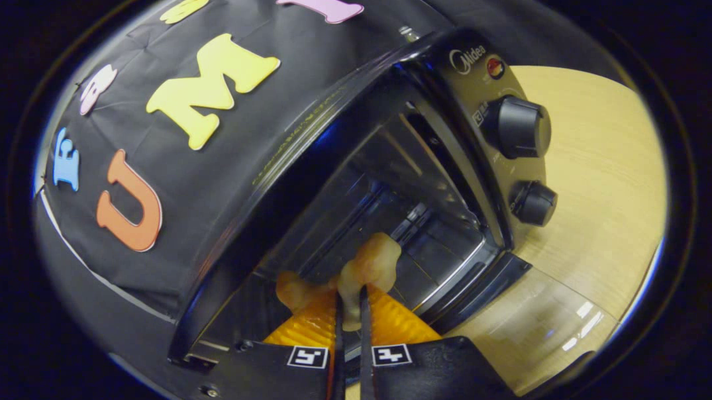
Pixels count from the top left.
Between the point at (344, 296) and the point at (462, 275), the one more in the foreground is the point at (344, 296).
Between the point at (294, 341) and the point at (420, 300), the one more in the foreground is the point at (294, 341).
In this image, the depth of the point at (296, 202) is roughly 8 cm.
